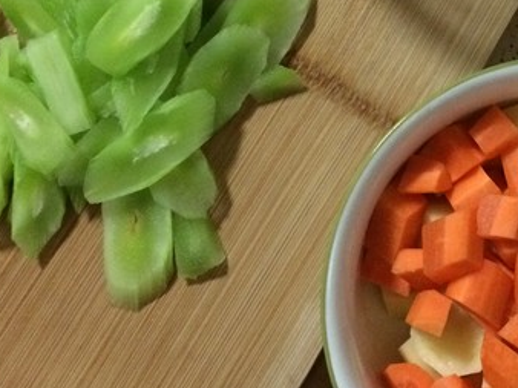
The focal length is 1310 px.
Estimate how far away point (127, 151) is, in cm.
47.6
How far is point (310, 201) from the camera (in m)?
0.487
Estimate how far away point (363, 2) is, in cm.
49.4
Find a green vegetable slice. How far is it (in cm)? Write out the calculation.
Location: (150, 147)
Endpoints: (85, 195), (213, 101)
Span in pixels = √((213 − 85)² + (195 − 101)²) = 159 px
Real span ≈ 5.8 cm
Depth = focal length × real span ÷ span in pixels = 1310 × 5.8 ÷ 159 = 47.8 cm
